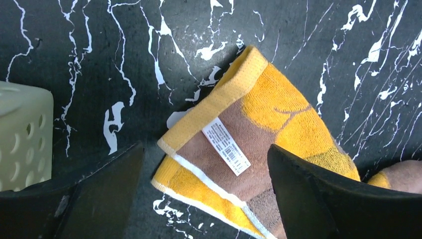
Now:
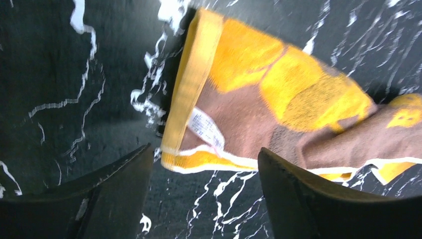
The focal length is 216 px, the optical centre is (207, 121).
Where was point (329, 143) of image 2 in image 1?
hidden
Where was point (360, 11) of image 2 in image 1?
[352, 108]
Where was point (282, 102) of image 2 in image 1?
hidden
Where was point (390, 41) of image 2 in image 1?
[391, 124]
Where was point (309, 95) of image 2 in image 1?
hidden
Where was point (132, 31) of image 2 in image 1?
[153, 157]
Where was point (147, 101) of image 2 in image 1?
[167, 205]
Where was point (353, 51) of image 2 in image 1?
[354, 139]
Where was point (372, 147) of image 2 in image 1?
hidden
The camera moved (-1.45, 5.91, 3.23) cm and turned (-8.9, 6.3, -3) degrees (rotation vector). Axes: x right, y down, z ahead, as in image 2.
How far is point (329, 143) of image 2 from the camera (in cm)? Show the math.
Same point in image 1: hidden, so can't triangulate
Depth ~ 23.4 cm
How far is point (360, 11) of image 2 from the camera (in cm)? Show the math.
Same point in image 1: (352, 108)
Lens distortion: small
Without the rotation = (352, 108) rotated by (8.9, -6.3, 3) degrees = (323, 82)
Disparity in y = 82 - 11 = 71 px
Pixels from centre = 82 - 121 = -39 px
Depth = (focal length * move down - pixels from centre * move ahead) / disparity = (216 * 5.91 - (-39) * 3.23) / 71 = (1276.56 - (-125.97)) / 71 = 1402.53 / 71 = 19.8 cm
